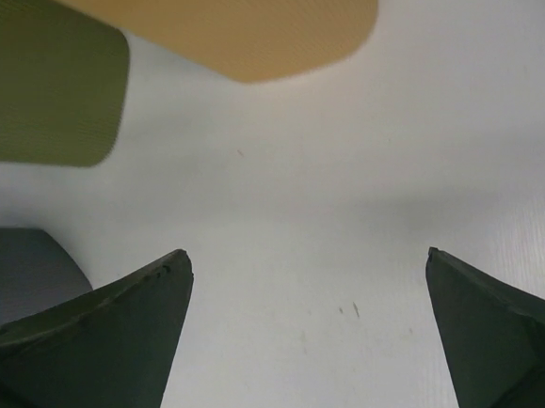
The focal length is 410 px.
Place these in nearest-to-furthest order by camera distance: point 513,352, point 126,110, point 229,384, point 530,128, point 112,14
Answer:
1. point 513,352
2. point 112,14
3. point 530,128
4. point 229,384
5. point 126,110

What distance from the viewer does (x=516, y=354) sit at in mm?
81

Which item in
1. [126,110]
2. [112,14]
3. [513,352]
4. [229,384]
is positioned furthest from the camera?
[126,110]

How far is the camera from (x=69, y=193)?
0.59 metres

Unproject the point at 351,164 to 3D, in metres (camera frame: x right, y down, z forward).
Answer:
(0.082, -0.041, 0.411)

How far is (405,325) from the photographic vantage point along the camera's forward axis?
1.246 ft

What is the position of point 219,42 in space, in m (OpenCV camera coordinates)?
(-0.042, -0.133, 0.342)

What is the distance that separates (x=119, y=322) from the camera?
9.7 cm

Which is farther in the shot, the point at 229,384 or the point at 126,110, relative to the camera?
the point at 126,110

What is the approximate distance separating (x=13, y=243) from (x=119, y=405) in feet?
1.86

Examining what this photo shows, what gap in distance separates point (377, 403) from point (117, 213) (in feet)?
1.29

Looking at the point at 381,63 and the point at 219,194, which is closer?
the point at 381,63

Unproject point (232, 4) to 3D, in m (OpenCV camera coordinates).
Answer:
(-0.026, -0.136, 0.281)

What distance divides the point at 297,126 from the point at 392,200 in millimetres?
131

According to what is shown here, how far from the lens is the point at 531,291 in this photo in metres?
0.33

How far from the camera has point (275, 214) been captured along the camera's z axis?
0.45 metres

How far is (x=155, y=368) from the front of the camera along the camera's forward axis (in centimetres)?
11.9

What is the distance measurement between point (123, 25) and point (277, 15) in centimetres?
11.2

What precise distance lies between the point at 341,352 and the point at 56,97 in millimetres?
415

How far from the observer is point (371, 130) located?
40.3cm

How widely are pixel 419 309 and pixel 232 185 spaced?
0.24 m

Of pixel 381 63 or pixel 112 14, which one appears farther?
pixel 381 63

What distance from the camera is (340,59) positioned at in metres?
0.42
